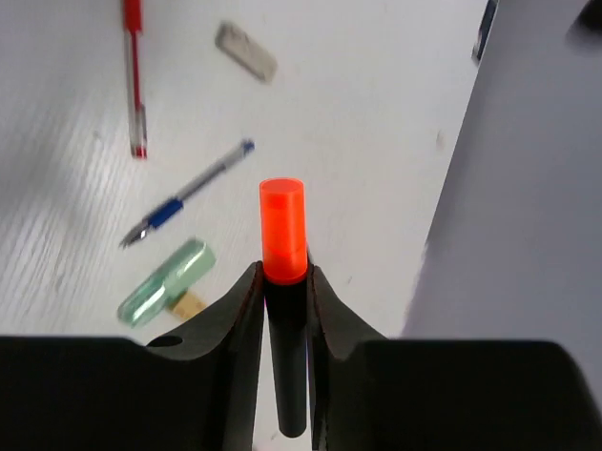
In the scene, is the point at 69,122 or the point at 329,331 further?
the point at 69,122

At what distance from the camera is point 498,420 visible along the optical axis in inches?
1.16

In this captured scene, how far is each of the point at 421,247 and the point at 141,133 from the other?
18.05 inches

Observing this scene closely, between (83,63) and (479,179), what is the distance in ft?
1.813

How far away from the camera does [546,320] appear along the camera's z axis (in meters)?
0.488

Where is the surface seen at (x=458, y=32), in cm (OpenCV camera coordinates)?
(23.1, -28.3, 54.7)

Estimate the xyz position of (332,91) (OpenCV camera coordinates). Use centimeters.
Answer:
(3.3, -14.1, 39.3)

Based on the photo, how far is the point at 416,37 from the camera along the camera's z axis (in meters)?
0.478

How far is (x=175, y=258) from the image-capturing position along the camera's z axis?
30.2cm

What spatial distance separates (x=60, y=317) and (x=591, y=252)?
58.3cm

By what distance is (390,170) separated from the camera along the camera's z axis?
49.4cm

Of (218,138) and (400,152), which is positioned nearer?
(218,138)

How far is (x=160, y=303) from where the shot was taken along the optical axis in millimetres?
295

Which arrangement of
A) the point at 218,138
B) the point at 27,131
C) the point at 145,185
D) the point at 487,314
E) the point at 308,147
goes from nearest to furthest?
the point at 27,131 < the point at 145,185 < the point at 218,138 < the point at 308,147 < the point at 487,314

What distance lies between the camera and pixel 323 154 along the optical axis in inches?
15.88

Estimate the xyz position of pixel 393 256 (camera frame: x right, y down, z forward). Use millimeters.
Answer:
(134, 46, 541)

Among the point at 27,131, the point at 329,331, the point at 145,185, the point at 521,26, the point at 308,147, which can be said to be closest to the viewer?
the point at 329,331

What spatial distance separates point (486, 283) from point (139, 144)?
502 mm

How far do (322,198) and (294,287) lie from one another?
28.8 cm

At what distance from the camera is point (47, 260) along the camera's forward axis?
0.799 feet

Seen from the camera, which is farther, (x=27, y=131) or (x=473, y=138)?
(x=473, y=138)

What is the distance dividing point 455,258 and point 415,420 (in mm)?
609

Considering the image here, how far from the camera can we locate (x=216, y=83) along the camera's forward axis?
303mm
